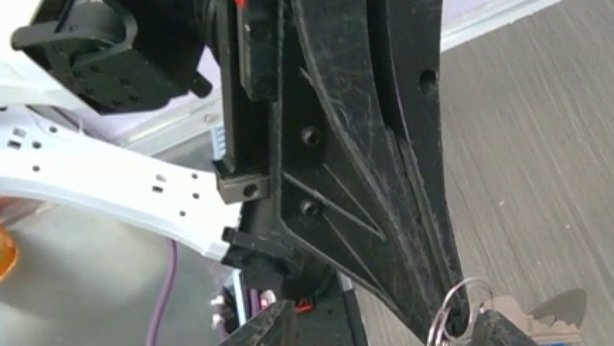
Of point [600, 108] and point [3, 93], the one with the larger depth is point [600, 108].
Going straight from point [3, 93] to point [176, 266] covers 38 centimetres.
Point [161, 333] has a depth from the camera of 68 centimetres.
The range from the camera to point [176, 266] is 72 centimetres.
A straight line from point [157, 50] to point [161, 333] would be 45 centimetres long.
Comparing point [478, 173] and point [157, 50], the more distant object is point [478, 173].
